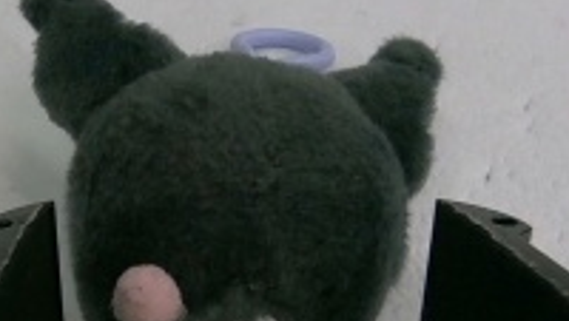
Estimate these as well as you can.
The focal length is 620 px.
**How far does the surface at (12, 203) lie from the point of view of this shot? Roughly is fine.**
14 cm

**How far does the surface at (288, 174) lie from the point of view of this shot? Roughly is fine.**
9 cm

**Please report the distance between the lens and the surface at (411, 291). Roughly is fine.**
14 cm

